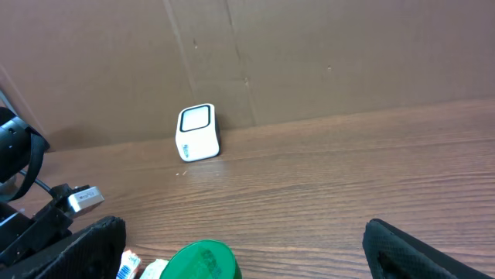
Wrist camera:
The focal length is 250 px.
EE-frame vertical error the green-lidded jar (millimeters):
down by 102
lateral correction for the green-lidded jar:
left
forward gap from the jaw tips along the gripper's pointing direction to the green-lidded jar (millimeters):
70
